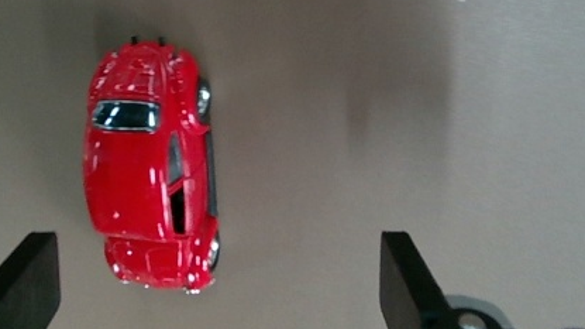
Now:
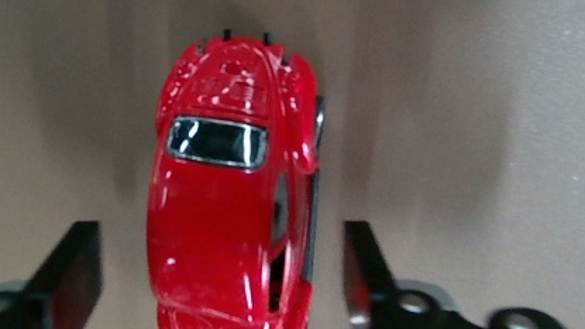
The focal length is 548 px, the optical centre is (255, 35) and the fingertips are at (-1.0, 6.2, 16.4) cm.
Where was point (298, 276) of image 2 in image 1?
[202, 206]
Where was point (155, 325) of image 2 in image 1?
[104, 257]
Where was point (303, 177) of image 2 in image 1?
[195, 136]
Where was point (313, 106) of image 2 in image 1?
[195, 86]
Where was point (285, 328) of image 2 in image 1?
[195, 243]
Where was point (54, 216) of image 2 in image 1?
[26, 185]
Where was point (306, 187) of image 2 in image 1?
[199, 143]
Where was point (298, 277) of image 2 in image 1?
[202, 207]
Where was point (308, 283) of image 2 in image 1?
[212, 215]
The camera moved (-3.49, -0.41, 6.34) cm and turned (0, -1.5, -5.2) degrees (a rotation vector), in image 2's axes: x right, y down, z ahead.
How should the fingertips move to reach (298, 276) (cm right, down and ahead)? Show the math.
Same point in image 1: (202, 206)
Lens distortion: small
With the camera's turn undone = (202, 206) rotated by (0, 1.5, 5.2) degrees = (201, 201)
Shift in x = 201 - 298 = -97 px
Pixels from centre = 201 - 255 = -54 px
Depth = (focal length · move right - pixels from centre · move ahead) / shift = (548 · (-3.49) - (-54) · 6.34) / (-97) = (-1912.52 - (-342.36)) / (-97) = -1570.16 / (-97) = 16.2 cm
Right of the camera = (x - centre x) · depth / focal length = (298 - 255) · 16.2 / 548 = 1.3 cm
Down from the camera = (y - centre y) · depth / focal length = (276 - 35) · 16.2 / 548 = 7.1 cm
Offset = (right, down, depth) - fingertips = (1.3, 7.1, 16.2) - (-1.0, 6.2, 16.4) = (2.3, 0.9, -0.2) cm
Between the fingers? maybe
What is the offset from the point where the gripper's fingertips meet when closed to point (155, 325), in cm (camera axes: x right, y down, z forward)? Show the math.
Same point in image 1: (104, 257)
Lens distortion: small
With the camera's turn undone = (104, 257) rotated by (0, 1.5, 5.2) degrees = (100, 242)
Shift in y = 242 - 325 = -83 px
Pixels from centre = 242 - 35 = 207 px
Depth = (focal length · move down - pixels from centre · move ahead) / shift = (548 · (-0.41) - 207 · 6.34) / (-83) = (-224.68 - 1312.38) / (-83) = -1537.06 / (-83) = 18.5 cm
Right of the camera = (x - centre x) · depth / focal length = (155 - 255) · 18.5 / 548 = -3.4 cm
Down from the camera = (y - centre y) · depth / focal length = (325 - 35) · 18.5 / 548 = 9.8 cm
Offset = (right, down, depth) - fingertips = (-3.4, 9.8, 18.5) - (-1.0, 6.2, 16.4) = (-2.4, 3.6, 2.1) cm
Between the fingers? no
